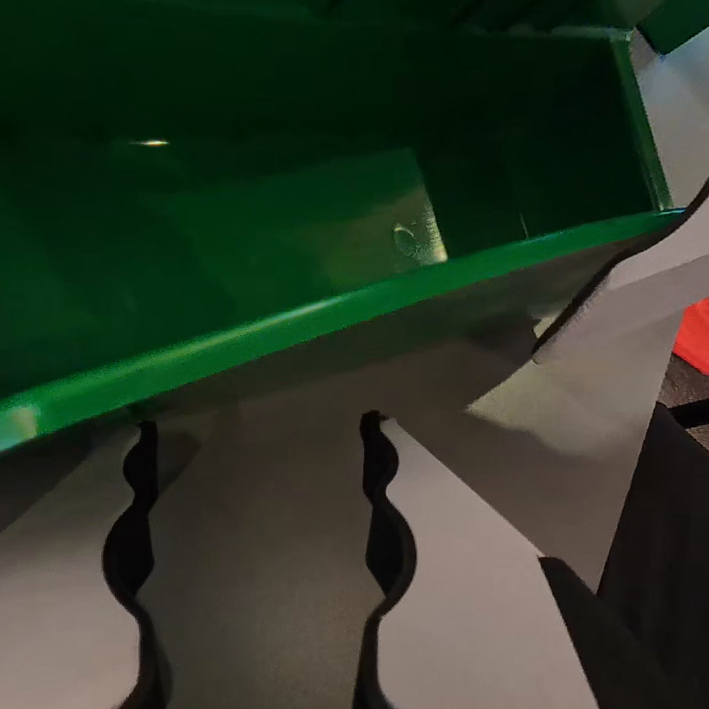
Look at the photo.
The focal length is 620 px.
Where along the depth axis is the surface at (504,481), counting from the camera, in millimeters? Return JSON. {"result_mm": 241}
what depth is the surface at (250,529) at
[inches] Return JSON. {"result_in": 6.8}
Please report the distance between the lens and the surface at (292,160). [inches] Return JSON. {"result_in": 8.4}
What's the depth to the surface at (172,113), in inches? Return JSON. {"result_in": 7.1}
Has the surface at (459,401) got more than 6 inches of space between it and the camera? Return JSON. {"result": true}
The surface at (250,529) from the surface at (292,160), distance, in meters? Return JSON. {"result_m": 0.118}
